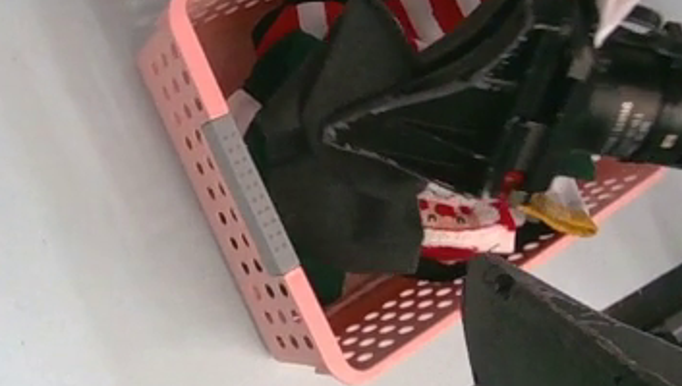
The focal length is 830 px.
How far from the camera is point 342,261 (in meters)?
0.441

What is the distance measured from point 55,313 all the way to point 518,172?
0.235 m

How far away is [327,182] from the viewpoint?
1.394ft

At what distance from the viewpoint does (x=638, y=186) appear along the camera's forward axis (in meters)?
0.541

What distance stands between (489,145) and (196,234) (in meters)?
0.171

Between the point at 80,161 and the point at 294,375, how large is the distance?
6.81 inches

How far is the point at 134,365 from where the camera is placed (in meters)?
0.426

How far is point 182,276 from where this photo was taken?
0.450 meters

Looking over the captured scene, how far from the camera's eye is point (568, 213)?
493 mm

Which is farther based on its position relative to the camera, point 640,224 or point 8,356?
point 640,224

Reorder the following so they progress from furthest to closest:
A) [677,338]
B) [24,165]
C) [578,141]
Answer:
[677,338], [24,165], [578,141]

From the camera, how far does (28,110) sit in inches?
16.40

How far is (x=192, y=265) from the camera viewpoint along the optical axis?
1.492 ft

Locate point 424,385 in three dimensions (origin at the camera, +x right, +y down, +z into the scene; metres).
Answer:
(0.049, 0.119, 0.530)

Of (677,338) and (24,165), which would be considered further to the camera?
(677,338)

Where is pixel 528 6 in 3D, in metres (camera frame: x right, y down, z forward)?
(0.073, -0.074, 0.342)

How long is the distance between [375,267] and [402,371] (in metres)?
0.109

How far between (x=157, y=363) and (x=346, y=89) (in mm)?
175

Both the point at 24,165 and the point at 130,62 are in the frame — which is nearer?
the point at 24,165

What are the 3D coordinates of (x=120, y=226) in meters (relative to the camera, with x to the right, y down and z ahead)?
(-0.119, 0.018, 0.435)

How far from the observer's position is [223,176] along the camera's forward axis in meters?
0.426

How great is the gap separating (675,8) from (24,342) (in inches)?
23.86

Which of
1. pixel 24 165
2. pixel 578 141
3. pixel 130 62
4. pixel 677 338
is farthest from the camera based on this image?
pixel 677 338
